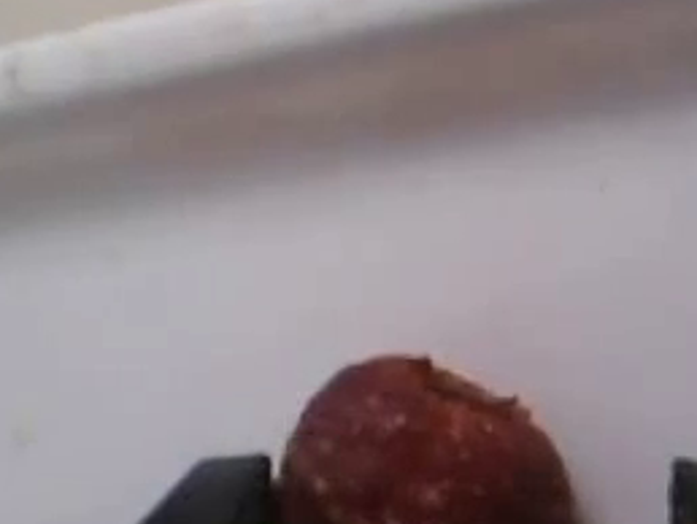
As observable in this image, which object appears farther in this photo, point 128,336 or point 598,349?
point 128,336

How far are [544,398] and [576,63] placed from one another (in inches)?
1.31

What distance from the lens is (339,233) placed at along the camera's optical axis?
0.448 feet

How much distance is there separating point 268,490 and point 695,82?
53 mm

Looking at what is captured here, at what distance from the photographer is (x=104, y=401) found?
15.2 centimetres

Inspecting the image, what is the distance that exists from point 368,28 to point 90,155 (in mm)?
36

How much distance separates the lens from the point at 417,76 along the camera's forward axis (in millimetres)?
130

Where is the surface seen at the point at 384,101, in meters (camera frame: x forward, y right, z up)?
(0.132, 0.004, 0.016)

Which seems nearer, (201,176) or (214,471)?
(214,471)

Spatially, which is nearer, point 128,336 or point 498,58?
point 498,58

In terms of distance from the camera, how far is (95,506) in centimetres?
15.5

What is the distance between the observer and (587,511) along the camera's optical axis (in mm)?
132

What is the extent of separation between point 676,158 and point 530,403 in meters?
0.03

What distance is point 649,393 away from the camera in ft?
0.42

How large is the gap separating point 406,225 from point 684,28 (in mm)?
34

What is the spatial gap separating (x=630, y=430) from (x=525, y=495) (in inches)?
0.62

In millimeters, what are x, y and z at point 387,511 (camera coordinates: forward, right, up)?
(115, 3, -21)

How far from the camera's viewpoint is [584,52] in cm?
12.3

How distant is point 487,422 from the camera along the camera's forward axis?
0.12 m

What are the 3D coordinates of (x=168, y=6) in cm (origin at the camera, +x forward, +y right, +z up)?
(13.9, -1.8, 2.6)

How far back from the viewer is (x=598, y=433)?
5.11 inches
